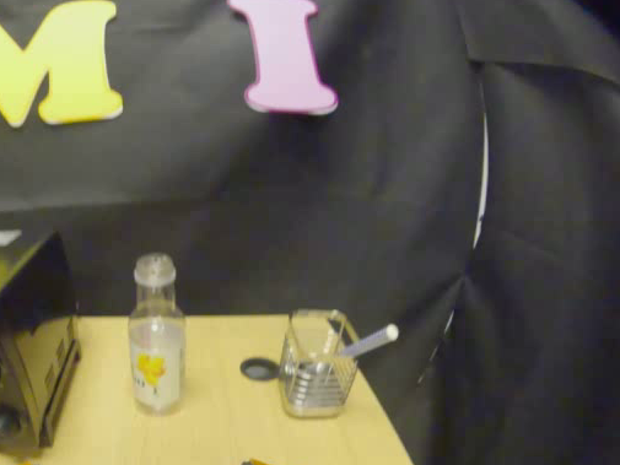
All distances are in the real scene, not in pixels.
How far is the point at [80, 409] located from the point at [294, 206]? 51.6 cm.
Let me know the depth of the point at [274, 82]. 66.0 cm.
Depth estimate for the point at [165, 216], please. 64.6 cm.
What is the depth value of the point at [80, 409]? 34.0 cm.
Measure how far the point at [290, 107] and the point at [165, 216] are from each other. 31.8 cm.
What depth would a depth sensor at the camera report for the point at [165, 432]? 34.2 cm.
Find the distance between the point at [165, 432] and the point at [429, 459]. 75.1 cm.
Tell me the distance from the viewpoint to the point at [429, 459]. 79.8 cm.
